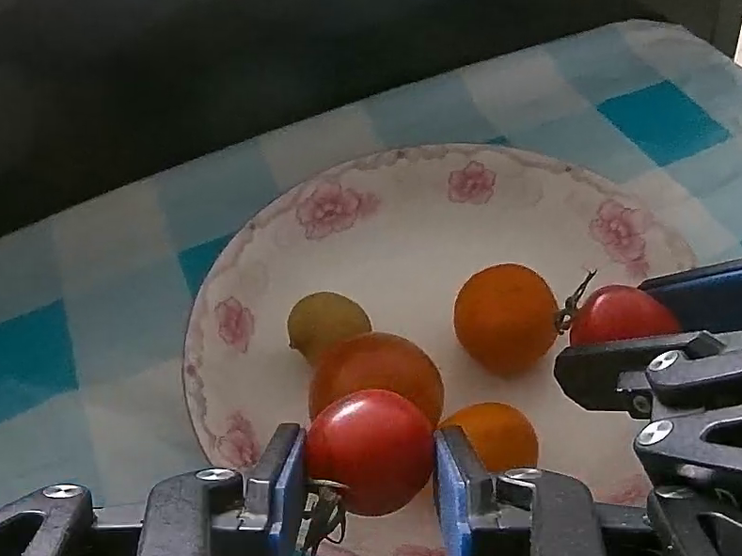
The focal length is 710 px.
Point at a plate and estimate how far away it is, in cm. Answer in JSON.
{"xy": [391, 229], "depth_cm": 27.7}
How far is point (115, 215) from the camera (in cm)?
30.9
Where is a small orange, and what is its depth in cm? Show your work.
Location: (507, 305)
Opposite edges: (469, 353), (543, 279)
Size in the image = sqrt((543 - 469)^2 + (353 - 279)^2) = 105 px
True size ≈ 3.5 cm
Depth = focal length * true size / size in the image = 710 * 3.5 / 105 = 23.7 cm
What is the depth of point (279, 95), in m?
0.324
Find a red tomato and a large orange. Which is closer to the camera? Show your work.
Red tomato: at (371, 441), depth ≈ 13.4 cm
Large orange: at (371, 360), depth ≈ 19.8 cm
Depths: 13.4 < 19.8
Closer to the camera: red tomato
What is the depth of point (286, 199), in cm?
26.5
